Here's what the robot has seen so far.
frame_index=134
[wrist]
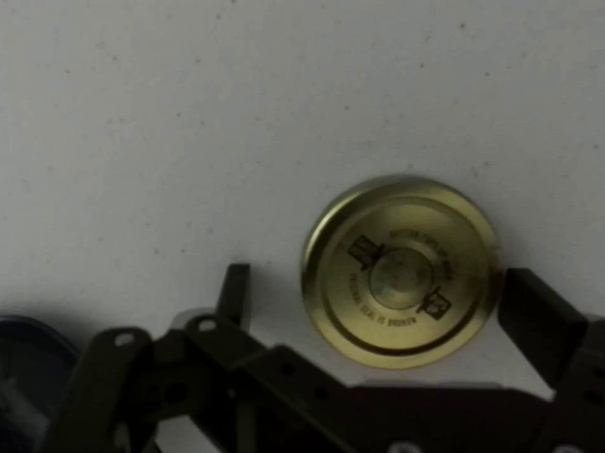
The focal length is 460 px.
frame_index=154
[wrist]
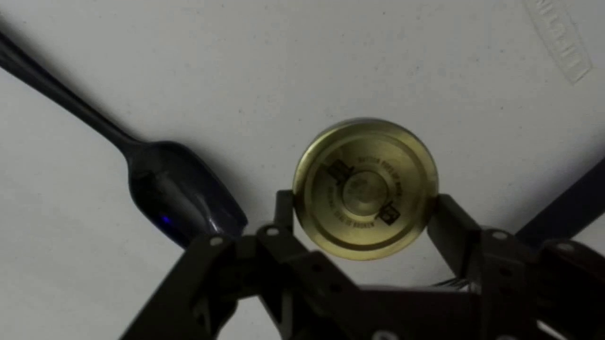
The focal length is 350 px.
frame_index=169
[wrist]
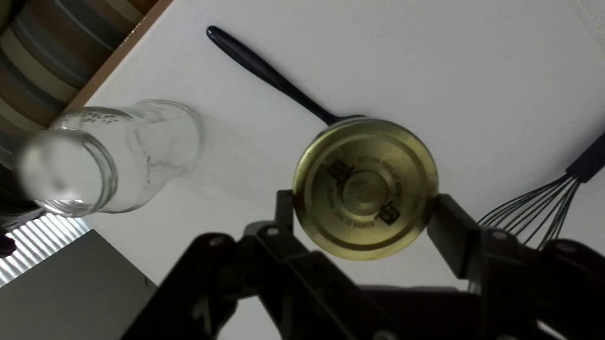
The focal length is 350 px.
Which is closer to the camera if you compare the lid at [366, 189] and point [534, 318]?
point [534, 318]
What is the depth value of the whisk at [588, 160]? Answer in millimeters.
354
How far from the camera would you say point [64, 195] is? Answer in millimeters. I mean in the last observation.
223
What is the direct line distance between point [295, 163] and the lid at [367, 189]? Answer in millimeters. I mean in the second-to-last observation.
82
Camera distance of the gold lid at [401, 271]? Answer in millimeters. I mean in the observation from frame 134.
147
